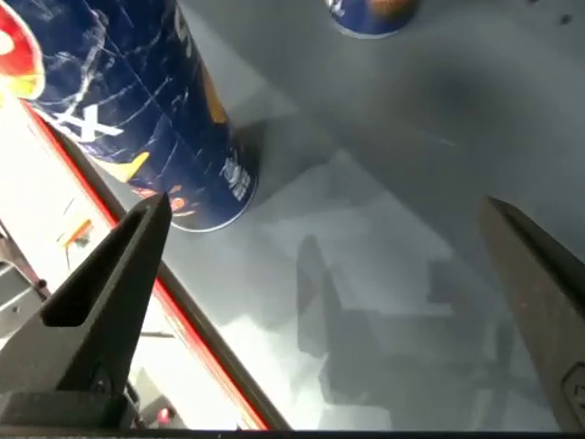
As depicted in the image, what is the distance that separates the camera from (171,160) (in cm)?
17.6

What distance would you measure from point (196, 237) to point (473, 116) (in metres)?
0.204

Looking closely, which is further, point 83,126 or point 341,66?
point 341,66

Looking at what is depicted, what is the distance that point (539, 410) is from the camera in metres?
0.208

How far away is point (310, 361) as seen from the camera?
0.231 metres

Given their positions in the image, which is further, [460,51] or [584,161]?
[460,51]

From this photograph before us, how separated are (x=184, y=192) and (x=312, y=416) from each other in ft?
0.465

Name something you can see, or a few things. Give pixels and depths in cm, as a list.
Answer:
- red edge strip [190, 342]: 23.9 cm

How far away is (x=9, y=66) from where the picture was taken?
0.368 ft

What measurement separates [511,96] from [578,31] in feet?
0.240

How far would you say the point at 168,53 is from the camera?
14.6 centimetres

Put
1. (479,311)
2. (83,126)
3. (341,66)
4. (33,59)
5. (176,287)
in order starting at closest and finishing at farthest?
1. (33,59)
2. (83,126)
3. (479,311)
4. (176,287)
5. (341,66)

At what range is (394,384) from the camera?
0.725 ft

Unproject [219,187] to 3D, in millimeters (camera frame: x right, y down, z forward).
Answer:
(-41, -18, 224)

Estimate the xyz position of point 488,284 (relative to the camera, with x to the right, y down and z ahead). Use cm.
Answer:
(11.5, 3.9, 23.1)

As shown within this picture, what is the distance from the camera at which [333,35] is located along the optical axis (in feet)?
1.005

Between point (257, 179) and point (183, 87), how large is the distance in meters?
0.117

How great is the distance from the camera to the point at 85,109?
13.2cm
